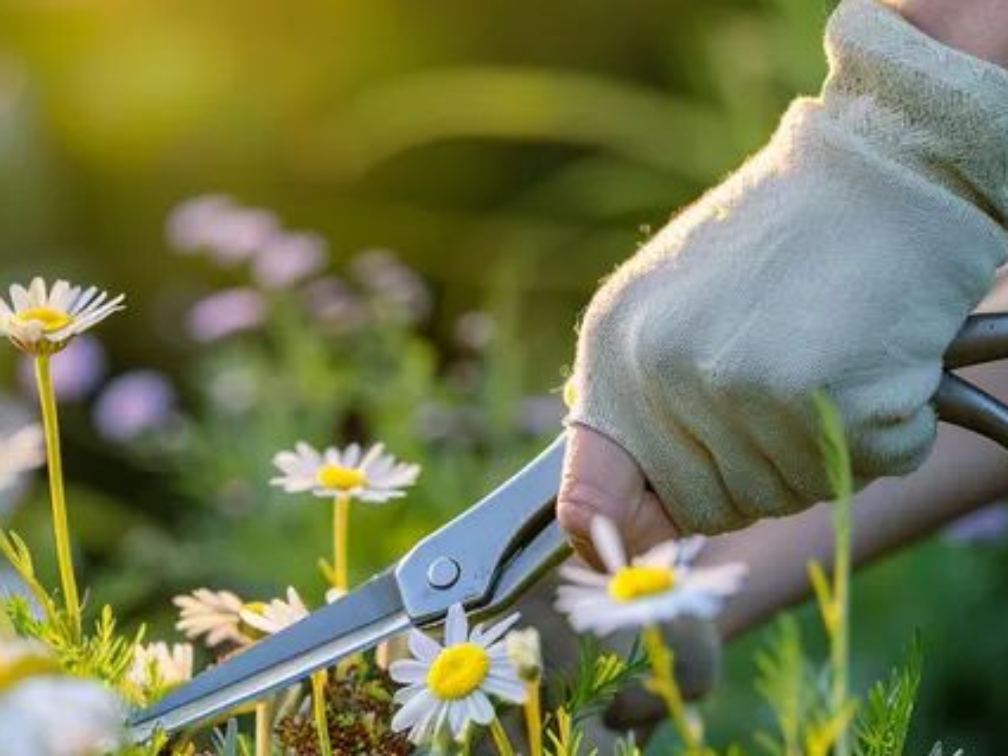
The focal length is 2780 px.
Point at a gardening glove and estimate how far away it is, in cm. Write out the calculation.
Location: (807, 287)
Edge pixels: (579, 548), (1002, 69)
Size in pixels = √((1002 − 579)² + (548 − 69)²) = 639 px
True size ≈ 14.4 cm
Distance = focal length × true size / size in pixels = 2780 × 14.4 / 639 = 62.6 cm
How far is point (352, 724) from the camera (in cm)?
67.6
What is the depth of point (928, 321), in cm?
62.7
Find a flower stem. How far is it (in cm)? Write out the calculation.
Location: (58, 489)
Edge pixels: (41, 354), (77, 638)
Size in pixels = √((77 − 41)² + (638 − 354)²) = 286 px
True size ≈ 6.6 cm
Distance = focal length × true size / size in pixels = 2780 × 6.6 / 286 = 64.2 cm
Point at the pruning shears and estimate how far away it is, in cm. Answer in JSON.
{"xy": [537, 541], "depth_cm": 67.0}
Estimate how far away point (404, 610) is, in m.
0.659
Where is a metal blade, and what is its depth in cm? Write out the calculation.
Location: (281, 660)
Edge pixels: (134, 733), (402, 598)
Size in pixels = √((402 − 134)² + (733 − 598)²) = 300 px
True size ≈ 7.1 cm
Distance = focal length × true size / size in pixels = 2780 × 7.1 / 300 = 65.8 cm
